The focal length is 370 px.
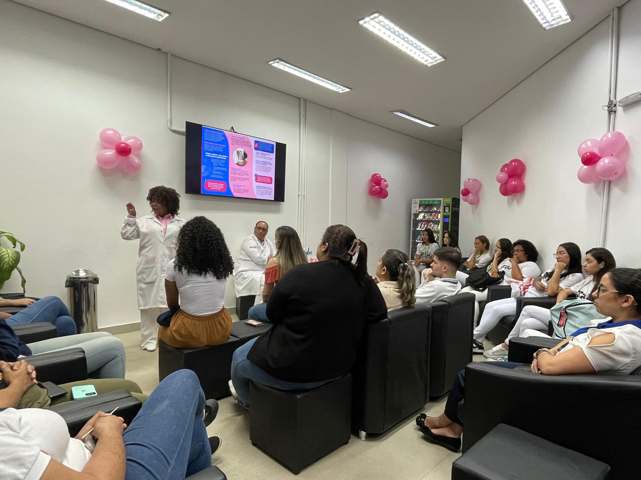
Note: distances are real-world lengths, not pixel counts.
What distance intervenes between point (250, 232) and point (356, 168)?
2.42 meters

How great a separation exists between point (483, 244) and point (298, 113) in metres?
3.40

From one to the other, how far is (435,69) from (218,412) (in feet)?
14.6

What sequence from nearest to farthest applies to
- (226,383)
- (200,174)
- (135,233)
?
(226,383)
(135,233)
(200,174)

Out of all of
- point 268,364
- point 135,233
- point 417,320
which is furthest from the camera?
point 135,233

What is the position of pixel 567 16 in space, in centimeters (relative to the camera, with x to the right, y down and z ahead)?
(243, -218, 350)

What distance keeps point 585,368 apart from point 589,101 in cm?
360

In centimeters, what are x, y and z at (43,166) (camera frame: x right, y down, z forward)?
(-259, -68, 371)

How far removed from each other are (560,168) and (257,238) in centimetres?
380

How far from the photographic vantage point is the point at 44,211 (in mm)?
3726

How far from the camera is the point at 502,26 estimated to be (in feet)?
12.0

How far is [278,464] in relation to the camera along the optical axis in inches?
74.8

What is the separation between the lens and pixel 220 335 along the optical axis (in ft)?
8.09

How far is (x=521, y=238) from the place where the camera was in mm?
4796

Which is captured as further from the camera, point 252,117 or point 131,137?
point 252,117

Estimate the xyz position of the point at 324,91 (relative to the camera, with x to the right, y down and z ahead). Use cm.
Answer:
(9, -213, 539)

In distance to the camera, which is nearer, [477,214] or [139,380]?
[139,380]

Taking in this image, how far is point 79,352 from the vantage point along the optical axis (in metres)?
1.86

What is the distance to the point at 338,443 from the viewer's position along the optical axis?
1.98 metres

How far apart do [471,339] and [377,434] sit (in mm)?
1092

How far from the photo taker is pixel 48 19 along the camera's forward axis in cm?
372

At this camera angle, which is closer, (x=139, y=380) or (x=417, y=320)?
(x=417, y=320)

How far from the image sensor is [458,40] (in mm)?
3907
